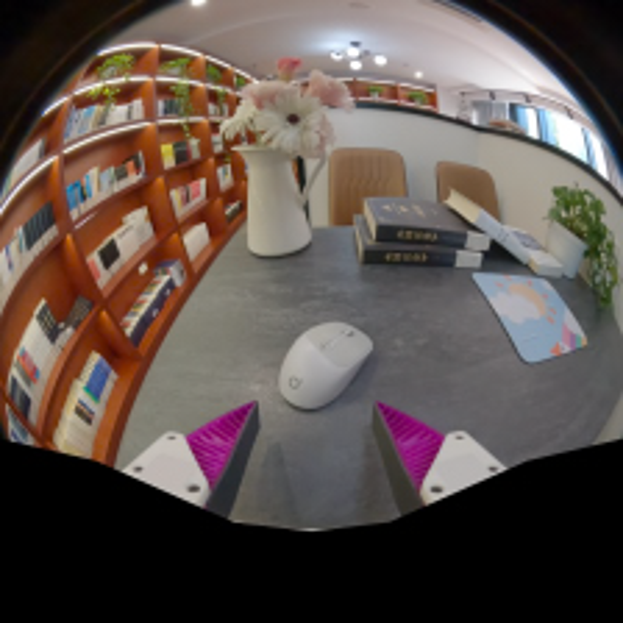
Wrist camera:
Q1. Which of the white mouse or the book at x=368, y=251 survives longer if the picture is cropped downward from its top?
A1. the white mouse

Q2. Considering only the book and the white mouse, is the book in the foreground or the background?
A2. the background

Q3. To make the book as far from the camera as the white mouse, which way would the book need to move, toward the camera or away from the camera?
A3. toward the camera

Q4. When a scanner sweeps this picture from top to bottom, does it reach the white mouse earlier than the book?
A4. no

